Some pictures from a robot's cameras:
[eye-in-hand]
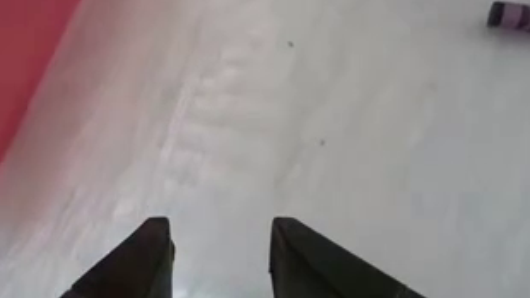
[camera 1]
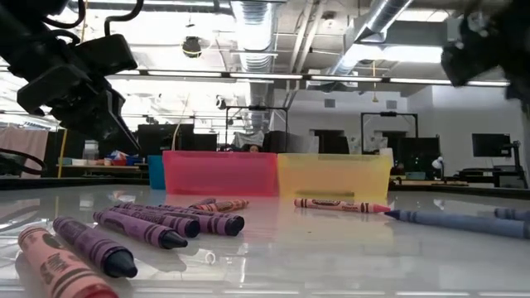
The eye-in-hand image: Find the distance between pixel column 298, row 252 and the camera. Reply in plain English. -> Depth: 3.6 inches.
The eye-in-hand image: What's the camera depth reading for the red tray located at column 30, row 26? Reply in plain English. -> Estimated at 6.7 inches.
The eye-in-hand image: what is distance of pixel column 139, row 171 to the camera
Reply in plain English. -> The depth is 7.0 inches.
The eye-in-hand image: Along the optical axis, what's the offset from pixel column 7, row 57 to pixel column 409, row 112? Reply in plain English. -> Pixel column 409, row 112 is farther by 1.2 inches.
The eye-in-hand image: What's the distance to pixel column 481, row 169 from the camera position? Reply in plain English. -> The depth is 7.2 inches.
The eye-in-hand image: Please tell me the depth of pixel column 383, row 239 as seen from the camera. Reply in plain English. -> Roughly 6.8 inches from the viewpoint.
